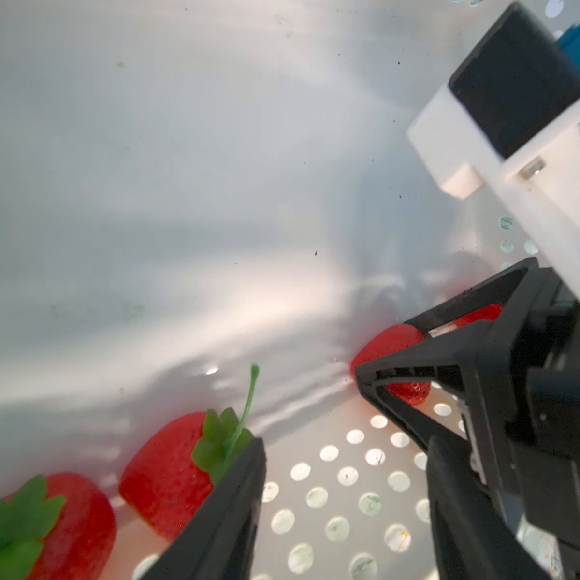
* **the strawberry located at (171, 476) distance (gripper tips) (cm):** 6.2
